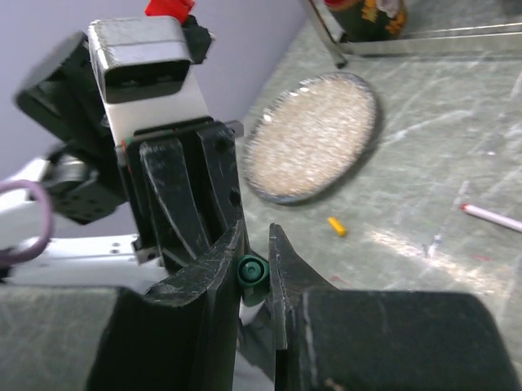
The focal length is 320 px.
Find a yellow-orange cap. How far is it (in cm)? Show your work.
Pixel: (336, 226)
Opposite edges: (329, 217), (345, 235)
Size in pixels = √((345 - 329)² + (235 - 217)²) = 24 px
True size ≈ 3.4 cm
Distance = focal length · true size / size in pixels = 320 · 3.4 / 24 = 45.3 cm
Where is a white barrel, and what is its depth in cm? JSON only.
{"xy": [249, 314], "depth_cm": 18.6}
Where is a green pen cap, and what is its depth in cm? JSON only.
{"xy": [253, 273], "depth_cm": 11.5}
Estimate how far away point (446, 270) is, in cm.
35.2
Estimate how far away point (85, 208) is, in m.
0.286
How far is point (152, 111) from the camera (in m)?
0.184
